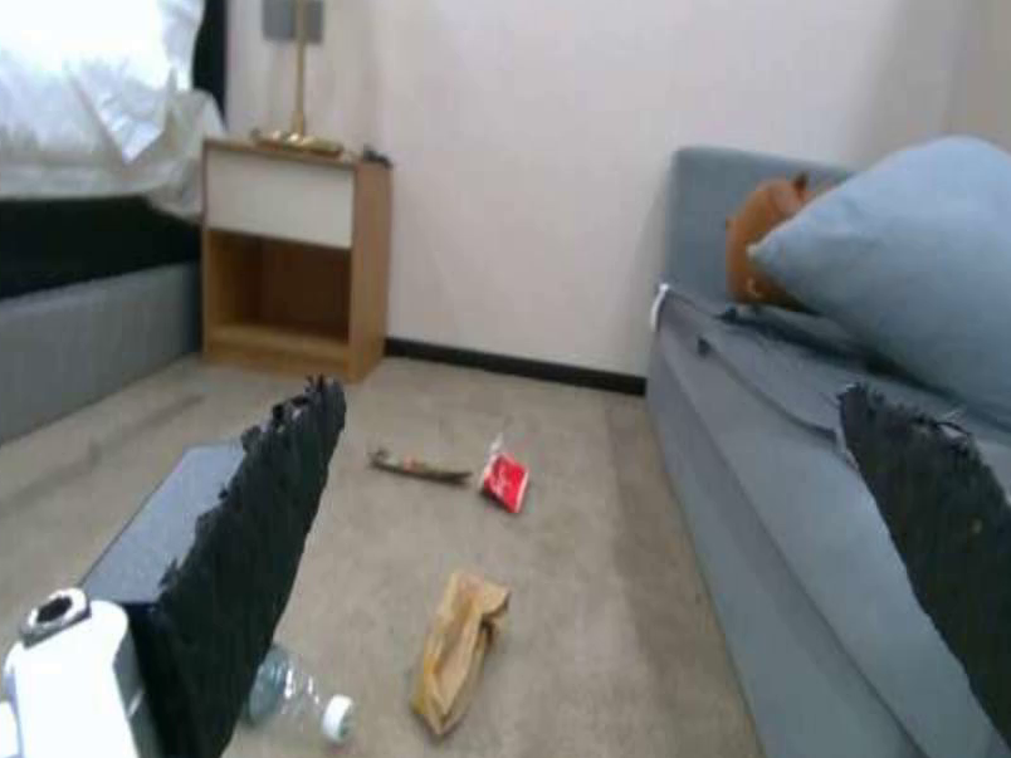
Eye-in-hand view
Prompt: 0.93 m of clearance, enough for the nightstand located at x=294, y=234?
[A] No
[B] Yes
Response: [B]

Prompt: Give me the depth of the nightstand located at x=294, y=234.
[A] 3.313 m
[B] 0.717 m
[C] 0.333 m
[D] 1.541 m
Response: [D]

